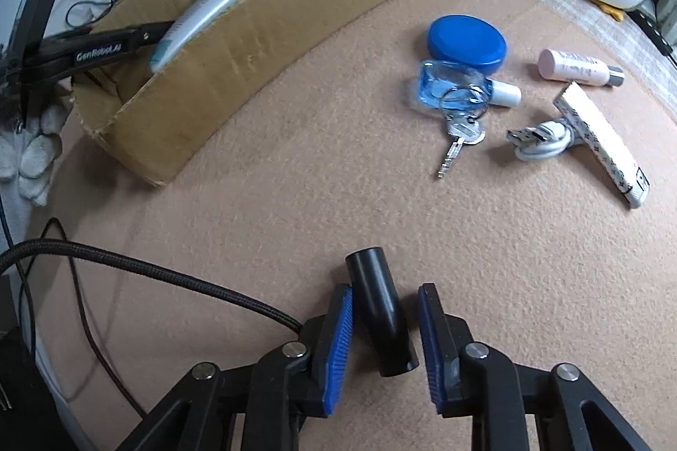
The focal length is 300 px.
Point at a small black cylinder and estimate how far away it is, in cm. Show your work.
Position in the image: (376, 302)
Edge pixels: (360, 319), (400, 305)
Size in pixels = sqrt((400 - 360)**2 + (319 - 305)**2) = 42 px
Physical size ~ 1.7 cm
Depth = focal length * physical size / size in pixels = 300 * 1.7 / 42 = 12.1 cm
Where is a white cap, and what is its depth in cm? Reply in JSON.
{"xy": [504, 94], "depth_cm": 14.5}
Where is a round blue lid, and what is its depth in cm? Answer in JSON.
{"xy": [469, 40], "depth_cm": 15.4}
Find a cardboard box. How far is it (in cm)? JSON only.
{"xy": [166, 105], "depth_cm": 10.3}
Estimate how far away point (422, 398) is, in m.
0.114
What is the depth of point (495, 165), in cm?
14.4
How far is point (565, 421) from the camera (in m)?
0.048
